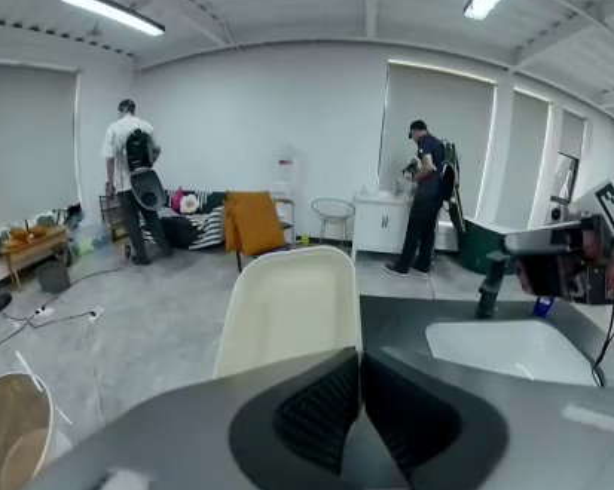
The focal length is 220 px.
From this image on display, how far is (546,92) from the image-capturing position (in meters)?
1.689

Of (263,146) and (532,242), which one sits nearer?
(532,242)

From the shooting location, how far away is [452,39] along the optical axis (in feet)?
5.675

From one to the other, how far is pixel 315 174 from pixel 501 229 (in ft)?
8.565

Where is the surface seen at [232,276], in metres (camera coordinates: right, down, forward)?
(-0.759, 0.322, 2.309)

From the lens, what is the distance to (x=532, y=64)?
1447mm

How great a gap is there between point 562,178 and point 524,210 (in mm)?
1198

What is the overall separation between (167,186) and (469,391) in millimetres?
4283

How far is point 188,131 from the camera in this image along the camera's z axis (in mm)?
3135

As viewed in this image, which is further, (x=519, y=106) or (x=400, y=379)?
(x=519, y=106)

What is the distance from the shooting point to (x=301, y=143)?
2.843m

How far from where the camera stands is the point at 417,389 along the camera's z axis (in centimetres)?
6.0

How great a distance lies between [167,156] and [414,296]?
4037 millimetres

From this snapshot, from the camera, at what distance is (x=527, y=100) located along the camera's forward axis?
6.214 feet

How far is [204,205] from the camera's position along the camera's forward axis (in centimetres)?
333.3

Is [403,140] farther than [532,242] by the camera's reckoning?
Yes

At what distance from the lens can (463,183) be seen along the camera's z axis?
2.590 meters

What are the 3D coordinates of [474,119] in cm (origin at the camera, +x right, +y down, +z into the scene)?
(221.9, -177.0, 225.4)

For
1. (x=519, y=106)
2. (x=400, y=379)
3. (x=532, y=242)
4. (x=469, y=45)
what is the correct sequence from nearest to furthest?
(x=400, y=379)
(x=532, y=242)
(x=469, y=45)
(x=519, y=106)

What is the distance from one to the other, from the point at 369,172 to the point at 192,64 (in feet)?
10.425

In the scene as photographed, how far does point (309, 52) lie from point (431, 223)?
8.854 ft

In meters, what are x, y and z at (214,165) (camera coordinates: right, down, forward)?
(-1.380, -1.141, 3.208)

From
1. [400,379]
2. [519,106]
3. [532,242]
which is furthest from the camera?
[519,106]
